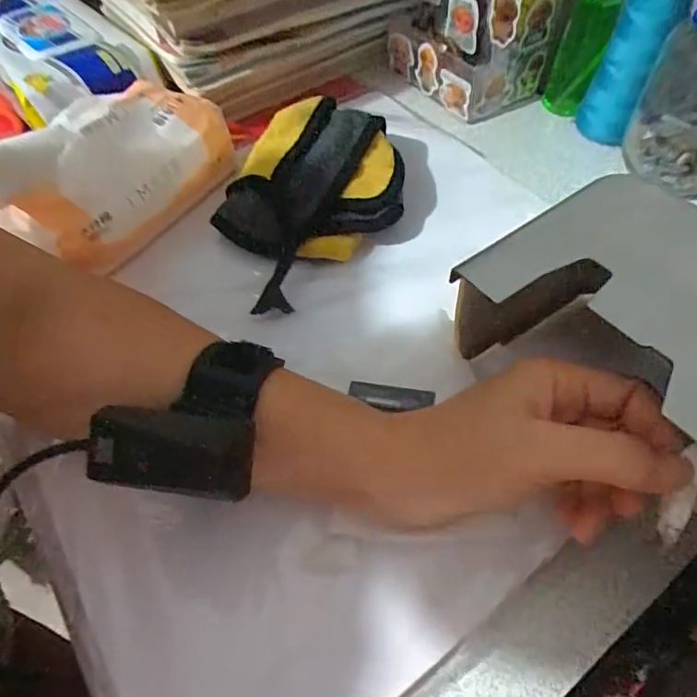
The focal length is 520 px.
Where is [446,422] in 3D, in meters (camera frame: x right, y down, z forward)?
(0.043, 0.033, 0.229)

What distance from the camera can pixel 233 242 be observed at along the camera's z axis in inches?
14.30

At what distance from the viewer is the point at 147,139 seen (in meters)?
0.344

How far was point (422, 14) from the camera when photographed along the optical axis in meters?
0.485

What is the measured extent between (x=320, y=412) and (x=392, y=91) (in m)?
0.361

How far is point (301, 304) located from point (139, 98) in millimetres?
182

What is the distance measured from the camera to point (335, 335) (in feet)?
1.062

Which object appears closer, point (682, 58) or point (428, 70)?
point (682, 58)

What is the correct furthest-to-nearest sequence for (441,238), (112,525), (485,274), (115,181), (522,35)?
(522,35) → (441,238) → (115,181) → (112,525) → (485,274)

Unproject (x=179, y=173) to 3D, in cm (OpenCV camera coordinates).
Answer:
(-11.6, -12.0, 35.6)

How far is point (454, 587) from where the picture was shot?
0.793 ft

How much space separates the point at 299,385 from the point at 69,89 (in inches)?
12.79

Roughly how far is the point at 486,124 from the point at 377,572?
377 mm

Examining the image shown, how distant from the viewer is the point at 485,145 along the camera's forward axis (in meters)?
0.429

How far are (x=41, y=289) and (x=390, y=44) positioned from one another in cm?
36.6

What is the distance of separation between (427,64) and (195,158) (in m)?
0.224

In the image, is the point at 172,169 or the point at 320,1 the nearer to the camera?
the point at 172,169

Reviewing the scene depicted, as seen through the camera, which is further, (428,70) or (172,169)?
(428,70)

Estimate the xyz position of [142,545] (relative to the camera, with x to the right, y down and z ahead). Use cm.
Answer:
(-10.2, 9.7, 25.7)

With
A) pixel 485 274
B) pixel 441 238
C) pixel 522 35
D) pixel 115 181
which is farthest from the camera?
pixel 522 35

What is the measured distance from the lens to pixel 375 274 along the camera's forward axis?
14.05 inches

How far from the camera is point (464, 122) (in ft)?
1.480

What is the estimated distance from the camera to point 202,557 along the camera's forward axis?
0.845ft
